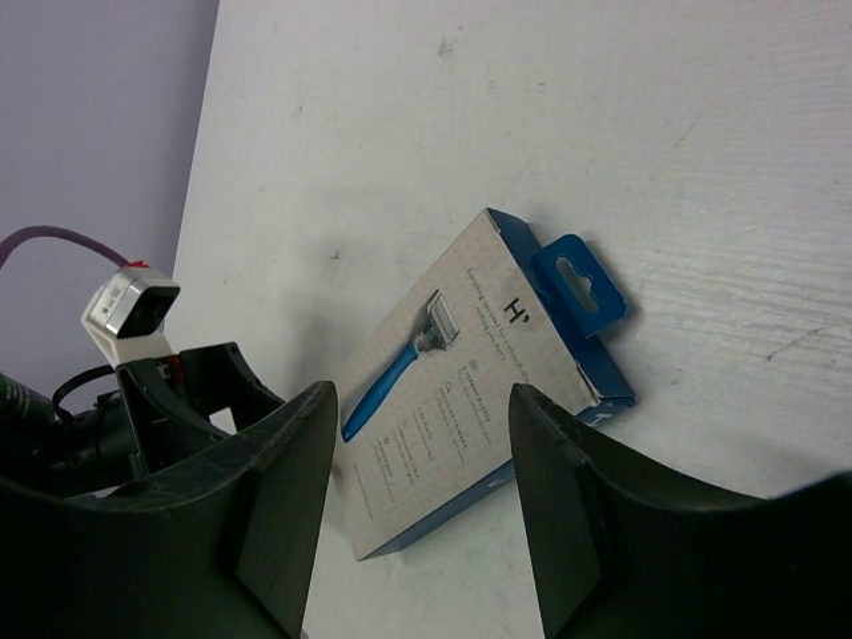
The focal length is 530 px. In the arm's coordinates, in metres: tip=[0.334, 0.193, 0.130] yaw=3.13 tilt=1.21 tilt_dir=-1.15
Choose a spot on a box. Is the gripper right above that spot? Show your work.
Box: at (421, 453)
Spot straight below the gripper: (591, 388)
Gap right in the image ≈ -0.101 m
Gap up in the image ≈ -0.034 m
Image right, in the arm's axes = (cos(yaw), sin(yaw)) = (cos(3.13), sin(3.13)) = (-1.000, 0.012)
Image up, in the arm's axes = (-sin(yaw), cos(yaw)) = (-0.012, -1.000)
Move = gap right × image right + gap up × image up = -0.101 × (-1.000, 0.012) + (-0.034) × (-0.012, -1.000) = (0.101, 0.033) m
Goal = tip + move = (0.334, 0.193) + (0.101, 0.033) = (0.435, 0.226) m
Length of the move = √(0.101² + 0.033²) = 0.106 m
Lined up (within 0.02 m)? 0.106 ≥ 0.02, so no
